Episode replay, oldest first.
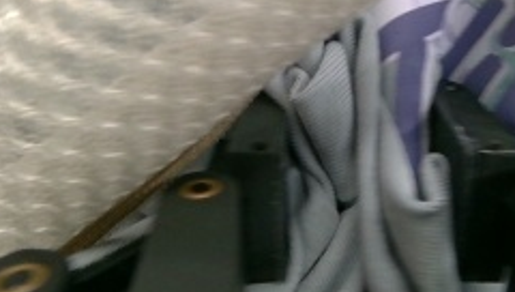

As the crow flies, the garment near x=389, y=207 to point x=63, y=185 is 6.1 centimeters.
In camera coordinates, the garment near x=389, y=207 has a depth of 8.7 centimeters.
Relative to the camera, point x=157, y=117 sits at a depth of 8.3 centimeters.
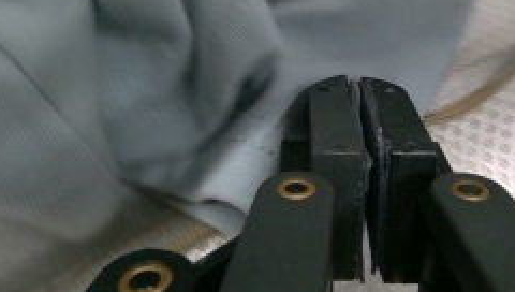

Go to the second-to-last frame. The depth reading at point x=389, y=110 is 9.1 centimeters.
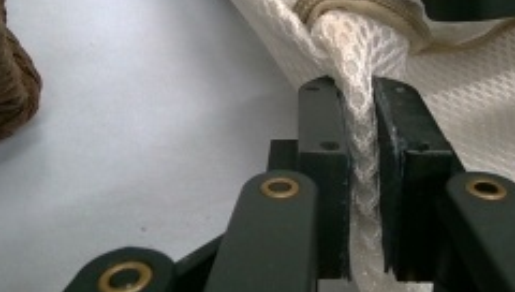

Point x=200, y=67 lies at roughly 13.5 centimeters from the camera.
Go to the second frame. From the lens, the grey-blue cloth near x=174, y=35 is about 10.0 centimeters away.
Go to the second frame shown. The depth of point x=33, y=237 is 10.1 centimeters.
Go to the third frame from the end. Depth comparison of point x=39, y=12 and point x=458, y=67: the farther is point x=458, y=67.
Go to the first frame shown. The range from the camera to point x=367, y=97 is 9.2 centimeters.
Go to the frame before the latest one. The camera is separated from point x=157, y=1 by 9.7 centimeters.
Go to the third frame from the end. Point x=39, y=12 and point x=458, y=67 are 8.3 centimeters apart.
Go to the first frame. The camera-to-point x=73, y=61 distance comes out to 7.6 centimeters.
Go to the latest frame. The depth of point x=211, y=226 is 11.4 centimeters.
